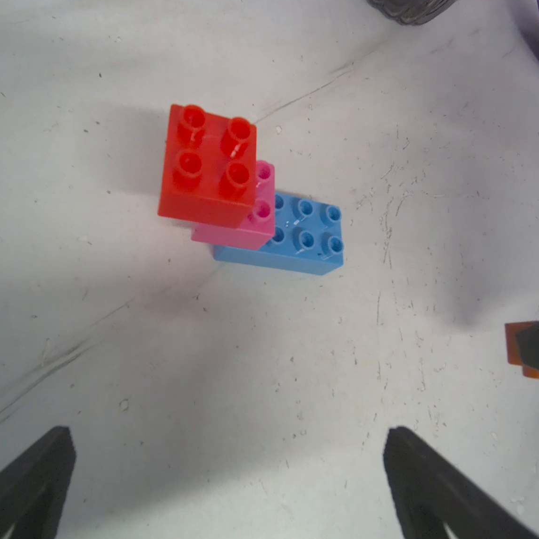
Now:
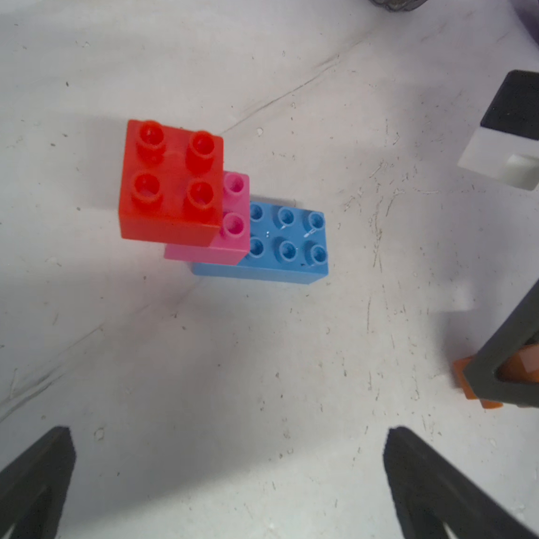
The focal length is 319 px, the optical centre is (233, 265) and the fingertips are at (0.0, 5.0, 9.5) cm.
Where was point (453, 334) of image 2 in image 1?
[458, 331]
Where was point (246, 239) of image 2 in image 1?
[271, 224]
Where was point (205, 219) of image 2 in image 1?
[239, 199]
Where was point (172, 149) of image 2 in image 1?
[210, 133]
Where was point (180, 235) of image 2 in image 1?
[214, 214]
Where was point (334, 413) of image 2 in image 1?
[345, 398]
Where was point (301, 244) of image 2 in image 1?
[318, 235]
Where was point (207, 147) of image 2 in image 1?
[243, 133]
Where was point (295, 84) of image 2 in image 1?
[312, 87]
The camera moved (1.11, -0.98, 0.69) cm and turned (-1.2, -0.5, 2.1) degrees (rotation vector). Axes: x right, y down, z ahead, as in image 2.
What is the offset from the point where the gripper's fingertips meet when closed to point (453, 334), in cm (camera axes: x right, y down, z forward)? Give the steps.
In image 1: (458, 331)
Lens distortion: small
With the camera's turn undone = (458, 331) rotated by (1.2, 0.5, -2.1) degrees = (463, 316)
Shift in y = 316 − 334 = -18 px
Pixels from centre = 316 − 265 = 51 px
Depth = (focal length × move down − pixels from centre × move ahead) / shift = (319 × (-0.98) − 51 × 0.69) / (-18) = (-312.62 − 35.19) / (-18) = -347.81 / (-18) = 19.3 cm
Right of the camera ≈ 13.4 cm
Down from the camera ≈ 3.9 cm
Offset = (right, down, depth) − fingertips = (13.4, 3.9, 19.3) − (0.0, 5.0, 9.5) = (13.4, -1.1, 9.8) cm
Would closing now pinch that exact spot? no
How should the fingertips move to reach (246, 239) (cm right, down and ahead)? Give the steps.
In image 1: (271, 224)
Lens distortion: small
With the camera's turn undone = (271, 224) rotated by (1.2, 0.5, -2.1) degrees = (272, 216)
Shift in x = 272 − 246 = 26 px
Pixels from centre = 272 − 233 = 39 px
Depth = (focal length × move right − pixels from centre × move ahead) / shift = (319 × 1.11 − 39 × 0.69) / 26 = (354.09 − 26.91) / 26 = 327.18 / 26 = 12.6 cm
Right of the camera = (x − centre x) × depth / focal length = (246 − 233) × 12.6 / 319 = 0.5 cm
Down from the camera = (y − centre y) × depth / focal length = (239 − 265) × 12.6 / 319 = -1.0 cm
Offset = (right, down, depth) − fingertips = (0.5, -1.0, 12.6) − (0.0, 5.0, 9.5) = (0.5, -6.0, 3.1) cm
Would closing now pinch that exact spot? no
